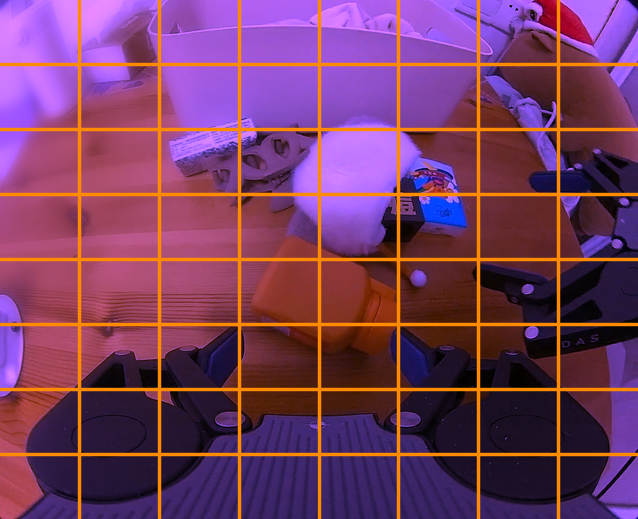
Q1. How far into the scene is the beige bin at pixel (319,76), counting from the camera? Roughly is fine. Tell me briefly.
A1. Close to 180 mm.

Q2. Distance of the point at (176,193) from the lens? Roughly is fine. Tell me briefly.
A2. Looks like 220 mm.

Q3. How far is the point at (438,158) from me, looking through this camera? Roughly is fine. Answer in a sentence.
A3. It's 271 mm away.

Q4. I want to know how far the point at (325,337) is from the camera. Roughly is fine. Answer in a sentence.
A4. Its depth is about 151 mm.

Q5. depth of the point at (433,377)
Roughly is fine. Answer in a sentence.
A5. That's 78 mm.

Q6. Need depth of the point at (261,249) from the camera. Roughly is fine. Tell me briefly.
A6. Around 208 mm.

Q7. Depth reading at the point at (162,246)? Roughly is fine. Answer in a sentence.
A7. It's 201 mm away.

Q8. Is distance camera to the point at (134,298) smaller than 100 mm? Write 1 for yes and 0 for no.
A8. 0

